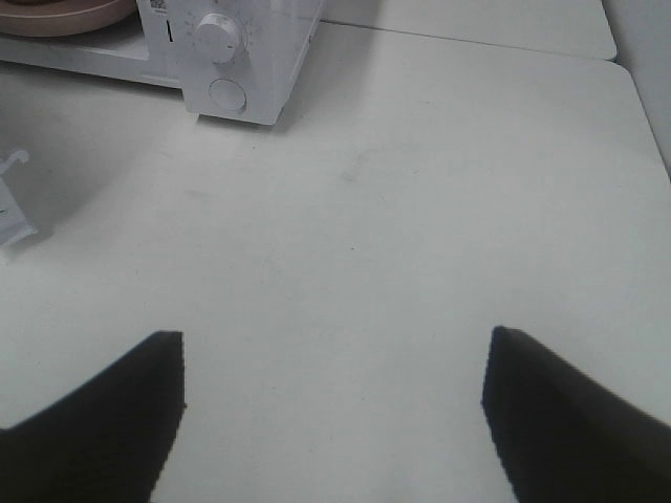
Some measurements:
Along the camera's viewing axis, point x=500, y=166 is 53.3 cm out.
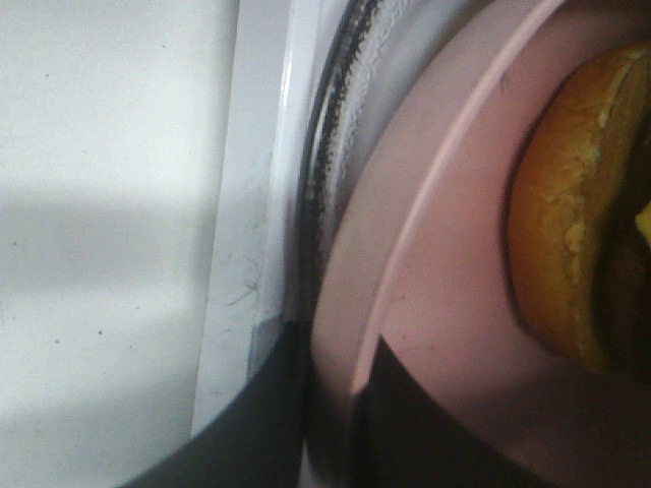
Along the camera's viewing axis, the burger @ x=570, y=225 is 12.9 cm out.
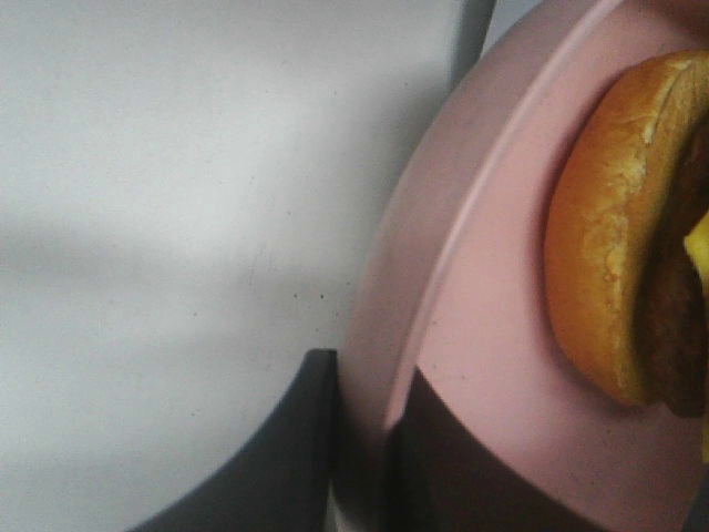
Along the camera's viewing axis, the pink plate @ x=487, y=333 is 14.5 cm out.
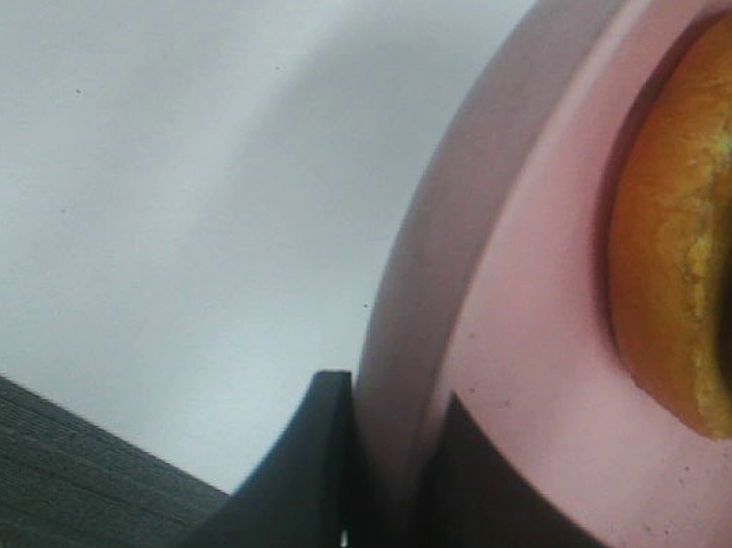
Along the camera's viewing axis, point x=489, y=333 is 13.6 cm out.
